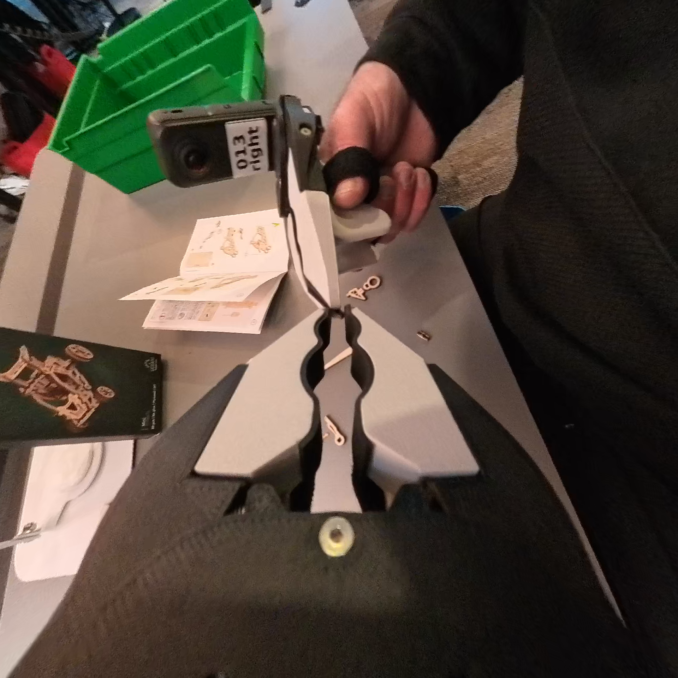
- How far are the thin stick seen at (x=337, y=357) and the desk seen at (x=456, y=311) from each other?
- 11.5 centimetres
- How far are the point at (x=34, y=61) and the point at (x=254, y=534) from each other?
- 393.6 centimetres
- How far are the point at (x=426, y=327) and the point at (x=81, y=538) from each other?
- 42.1 centimetres
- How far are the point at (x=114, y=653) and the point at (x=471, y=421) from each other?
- 7.7 centimetres
